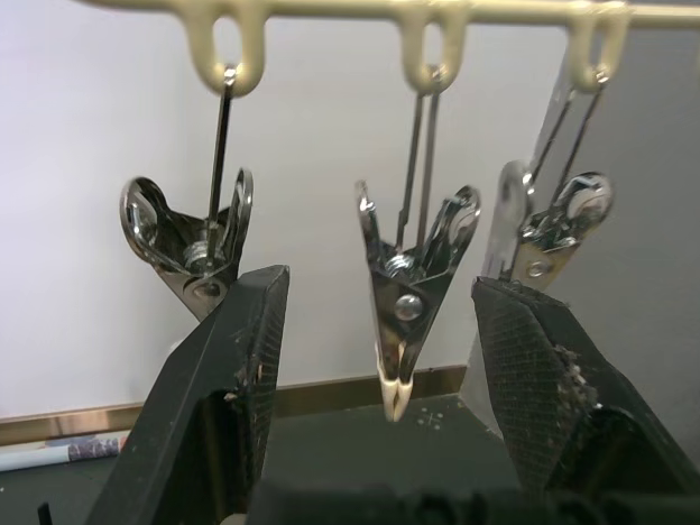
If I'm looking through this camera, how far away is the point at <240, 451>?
The point at <240, 451> has a depth from the camera of 2.6in.
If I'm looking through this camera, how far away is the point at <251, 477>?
The point at <251, 477> has a depth from the camera of 2.7in.
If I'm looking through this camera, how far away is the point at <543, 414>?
The point at <543, 414> has a depth from the camera of 2.8in.
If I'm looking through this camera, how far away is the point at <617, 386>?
The point at <617, 386> has a depth from the camera of 2.5in.
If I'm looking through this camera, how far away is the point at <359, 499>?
The point at <359, 499> has a depth from the camera of 1.8in.
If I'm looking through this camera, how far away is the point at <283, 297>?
The point at <283, 297> has a depth from the camera of 3.7in.
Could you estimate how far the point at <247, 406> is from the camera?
Relative to the camera, the point at <247, 406> sits at a depth of 2.5in.
